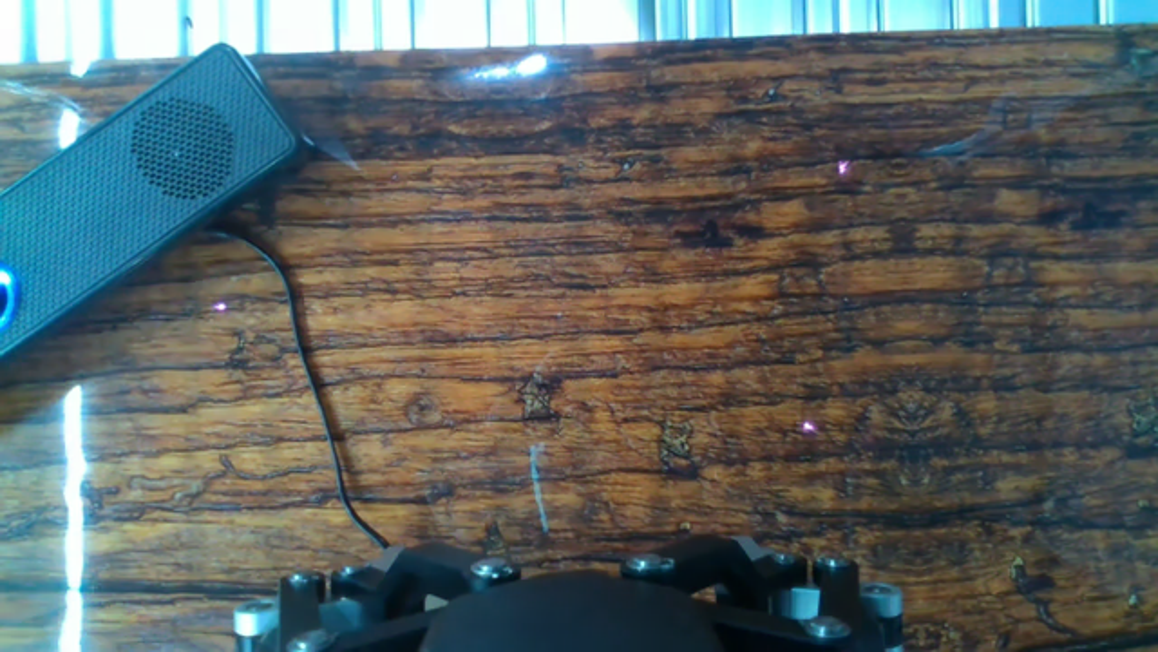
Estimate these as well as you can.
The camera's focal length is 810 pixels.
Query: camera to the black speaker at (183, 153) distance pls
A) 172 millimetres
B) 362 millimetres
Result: B
